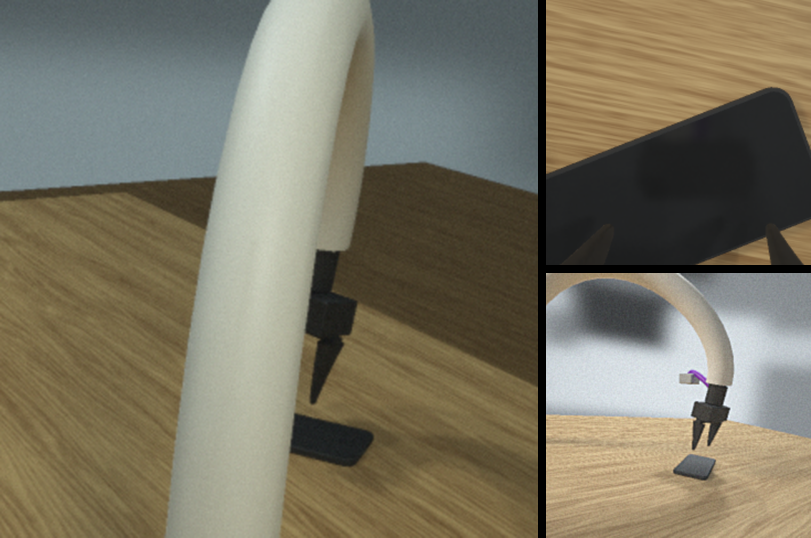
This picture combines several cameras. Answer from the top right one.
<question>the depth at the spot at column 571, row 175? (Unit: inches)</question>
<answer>7.0 in</answer>
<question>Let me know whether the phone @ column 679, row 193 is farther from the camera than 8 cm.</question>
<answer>Yes</answer>
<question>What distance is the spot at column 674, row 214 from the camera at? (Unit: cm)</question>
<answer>17.6 cm</answer>
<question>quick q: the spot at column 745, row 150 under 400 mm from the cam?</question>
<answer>Yes</answer>
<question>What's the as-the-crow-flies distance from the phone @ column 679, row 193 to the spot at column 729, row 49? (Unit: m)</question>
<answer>0.075 m</answer>
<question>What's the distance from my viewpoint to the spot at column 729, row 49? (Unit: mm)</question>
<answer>170 mm</answer>
